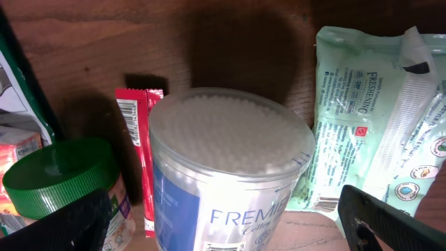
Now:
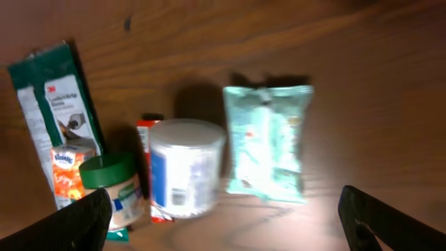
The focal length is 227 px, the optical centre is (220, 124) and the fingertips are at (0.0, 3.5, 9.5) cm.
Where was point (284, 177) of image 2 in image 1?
[399, 201]
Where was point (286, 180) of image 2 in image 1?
[400, 205]
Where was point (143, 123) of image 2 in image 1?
[127, 93]
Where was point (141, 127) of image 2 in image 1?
[123, 101]
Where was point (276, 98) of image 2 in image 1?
[433, 58]
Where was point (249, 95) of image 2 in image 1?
[370, 49]
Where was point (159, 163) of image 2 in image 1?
[180, 200]
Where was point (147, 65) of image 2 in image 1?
out of view
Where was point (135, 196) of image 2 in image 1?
[121, 216]
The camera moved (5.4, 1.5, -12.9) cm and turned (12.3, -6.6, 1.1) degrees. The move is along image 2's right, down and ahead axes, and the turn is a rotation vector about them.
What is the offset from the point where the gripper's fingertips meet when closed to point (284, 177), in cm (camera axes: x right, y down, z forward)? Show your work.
Match in image 1: (399, 201)
Lens distortion: small
Without the rotation = (399, 201) rotated by (-12.3, 6.6, -1.1) degrees = (473, 269)
Parallax in x = 473 - 284 = 189 px
Pixels from centre = 473 - 220 = 253 px
Depth = (focal length × move right - pixels from centre × move ahead) / parallax = (227 × 5.4 - 253 × (-12.9)) / 189 = (1225.8 - (-3263.7)) / 189 = 4489.5 / 189 = 23.8 cm
Right of the camera = (x - centre x) × depth / focal length = (284 - 220) × 23.8 / 227 = 6.7 cm
Down from the camera = (y - centre y) × depth / focal length = (177 - 124) × 23.8 / 227 = 5.6 cm
From the fingertips = (right, down, depth) - fingertips = (6.7, 5.6, 23.8) - (0.0, 3.5, 9.5) = (6.7, 2.1, 14.3) cm
Between the fingers? no
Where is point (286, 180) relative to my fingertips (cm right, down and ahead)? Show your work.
Match in image 1: (400, 205)
Lens distortion: small
Without the rotation = (400, 205) rotated by (-12.3, 6.6, -1.1) degrees = (475, 275)
Parallax in x = 475 - 286 = 189 px
Pixels from centre = 475 - 220 = 255 px
Depth = (focal length × move right - pixels from centre × move ahead) / parallax = (227 × 5.4 - 255 × (-12.9)) / 189 = (1225.8 - (-3289.5)) / 189 = 4515.3 / 189 = 23.9 cm
Right of the camera = (x - centre x) × depth / focal length = (286 - 220) × 23.9 / 227 = 6.9 cm
Down from the camera = (y - centre y) × depth / focal length = (180 - 124) × 23.9 / 227 = 5.9 cm
From the fingertips = (right, down, depth) - fingertips = (6.9, 5.9, 23.9) - (0.0, 3.5, 9.5) = (6.9, 2.4, 14.4) cm
Between the fingers? no
